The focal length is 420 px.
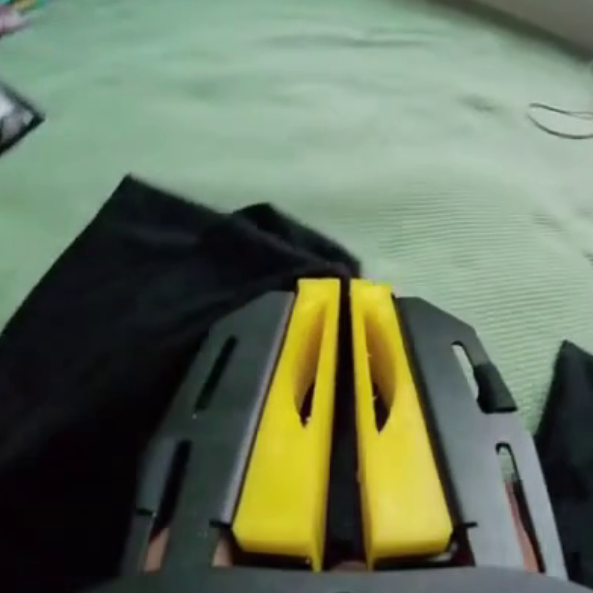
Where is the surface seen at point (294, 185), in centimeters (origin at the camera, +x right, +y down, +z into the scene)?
(-0.4, -11.4, 42.3)

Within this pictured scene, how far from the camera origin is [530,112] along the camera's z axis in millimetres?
621

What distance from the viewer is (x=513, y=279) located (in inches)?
14.81

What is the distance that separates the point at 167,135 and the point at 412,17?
73.6cm

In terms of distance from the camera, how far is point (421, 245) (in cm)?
39.3

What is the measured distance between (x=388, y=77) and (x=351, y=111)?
6.07 inches

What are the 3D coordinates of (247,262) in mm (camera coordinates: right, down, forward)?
(-41, -28, 350)

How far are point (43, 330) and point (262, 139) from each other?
30.8 centimetres

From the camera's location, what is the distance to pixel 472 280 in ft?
1.215

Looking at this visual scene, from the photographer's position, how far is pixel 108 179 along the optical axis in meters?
0.413

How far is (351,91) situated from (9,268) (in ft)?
1.627

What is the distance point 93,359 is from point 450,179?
41.5 centimetres

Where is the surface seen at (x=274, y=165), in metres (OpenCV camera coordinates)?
(-0.026, -0.140, 0.442)

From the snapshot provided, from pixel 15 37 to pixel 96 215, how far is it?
2.036 feet

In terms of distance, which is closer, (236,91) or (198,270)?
(198,270)

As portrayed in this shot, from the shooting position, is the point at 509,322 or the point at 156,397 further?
the point at 509,322

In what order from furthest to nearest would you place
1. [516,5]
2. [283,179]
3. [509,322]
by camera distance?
[516,5] → [283,179] → [509,322]

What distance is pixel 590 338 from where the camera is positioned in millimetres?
340

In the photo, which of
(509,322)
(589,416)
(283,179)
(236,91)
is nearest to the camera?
(589,416)

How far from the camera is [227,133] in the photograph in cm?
47.0

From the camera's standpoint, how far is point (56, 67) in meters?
0.560

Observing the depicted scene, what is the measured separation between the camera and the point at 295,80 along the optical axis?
570mm

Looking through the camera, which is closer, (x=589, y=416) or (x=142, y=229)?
(x=589, y=416)
